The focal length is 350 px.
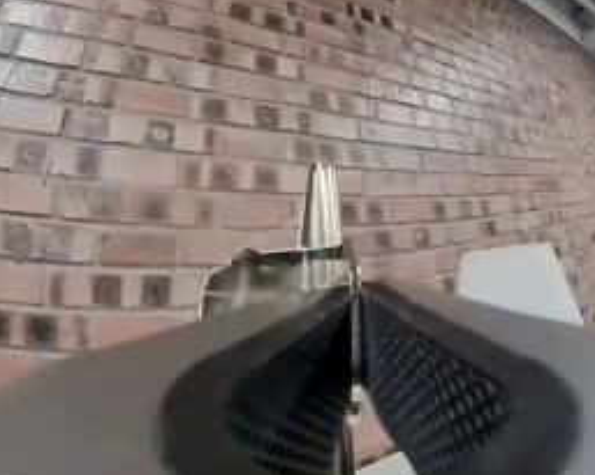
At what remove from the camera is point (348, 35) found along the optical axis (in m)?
0.732

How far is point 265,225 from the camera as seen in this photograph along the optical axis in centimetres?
60.3

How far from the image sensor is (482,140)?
92.3 cm

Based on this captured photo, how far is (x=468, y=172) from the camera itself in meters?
0.867

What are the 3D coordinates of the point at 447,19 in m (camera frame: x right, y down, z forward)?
(0.516, -0.715, 0.952)

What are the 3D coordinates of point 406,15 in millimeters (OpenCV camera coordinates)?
(322, -644, 851)

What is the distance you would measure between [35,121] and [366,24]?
766 mm

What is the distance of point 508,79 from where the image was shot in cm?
107.6

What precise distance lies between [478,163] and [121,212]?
0.875m

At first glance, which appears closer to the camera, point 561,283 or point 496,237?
point 561,283

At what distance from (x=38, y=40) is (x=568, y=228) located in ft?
5.209

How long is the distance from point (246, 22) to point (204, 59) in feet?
0.450

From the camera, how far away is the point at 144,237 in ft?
1.690

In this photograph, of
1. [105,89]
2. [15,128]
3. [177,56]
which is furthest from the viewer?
[177,56]

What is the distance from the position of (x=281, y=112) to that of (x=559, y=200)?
1.105 metres

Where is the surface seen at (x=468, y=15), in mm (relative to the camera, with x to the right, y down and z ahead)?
(655, -807, 1030)

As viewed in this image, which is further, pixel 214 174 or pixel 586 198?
pixel 586 198

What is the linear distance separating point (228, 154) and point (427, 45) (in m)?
0.716

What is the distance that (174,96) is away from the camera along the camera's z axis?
54.3cm

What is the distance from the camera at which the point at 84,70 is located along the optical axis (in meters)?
0.476

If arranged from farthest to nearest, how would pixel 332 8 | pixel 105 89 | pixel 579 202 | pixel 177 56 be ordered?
pixel 579 202 > pixel 332 8 > pixel 177 56 > pixel 105 89

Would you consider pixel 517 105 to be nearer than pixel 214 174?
No

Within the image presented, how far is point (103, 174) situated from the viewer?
1.609 ft
